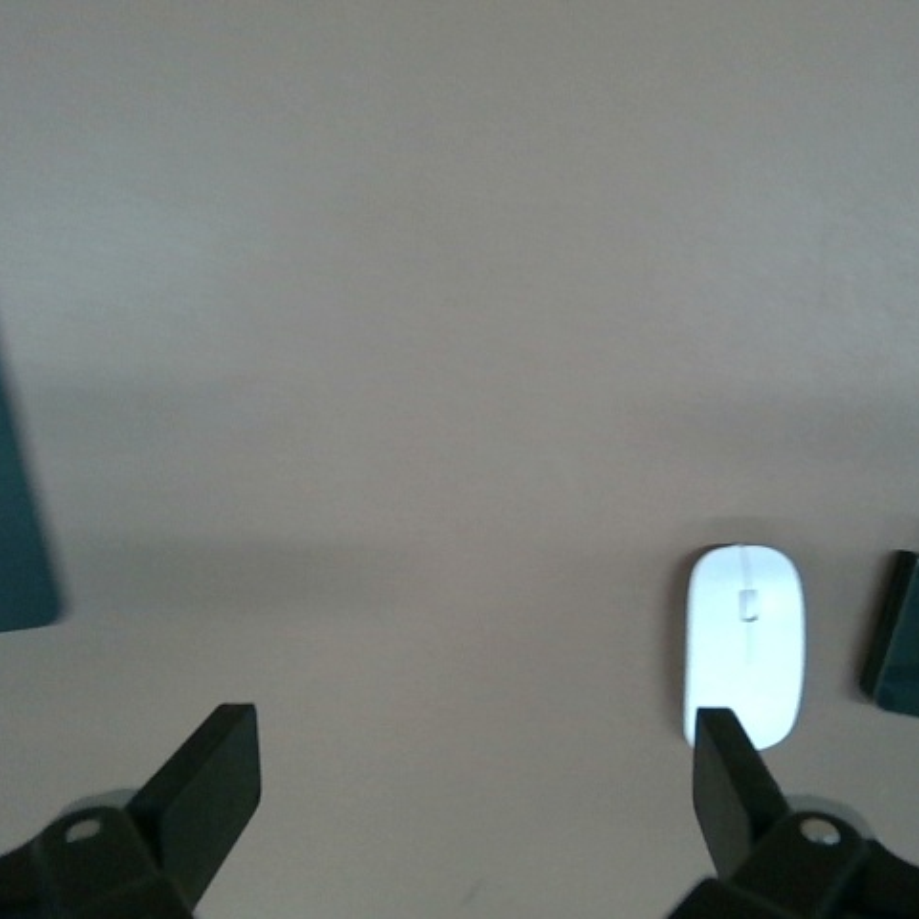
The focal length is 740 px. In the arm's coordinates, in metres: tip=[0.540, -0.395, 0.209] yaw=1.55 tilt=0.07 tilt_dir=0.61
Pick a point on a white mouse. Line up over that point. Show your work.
White mouse: pixel (743, 592)
Where the gripper would land: (485, 533)
Offset right in the picture ≈ 0.124 m
Offset up in the picture ≈ -0.028 m
Picture right, in the arm's axes = (cos(yaw), sin(yaw)) = (cos(1.55), sin(1.55)) = (0.021, 1.000)
Picture up, in the arm's axes = (-sin(yaw), cos(yaw)) = (-1.000, 0.021)
Move = offset right · picture right + offset up · picture up = 0.124 · (0.021, 1.000) + (-0.028) · (-1.000, 0.021) = (0.031, 0.123) m
Target = tip + move = (0.540, -0.395) + (0.031, 0.123) = (0.571, -0.272) m
Length of the move = √(0.031² + 0.123²) = 0.127 m
Already lined up (within 0.02 m)? 0.127 ≥ 0.02, so no
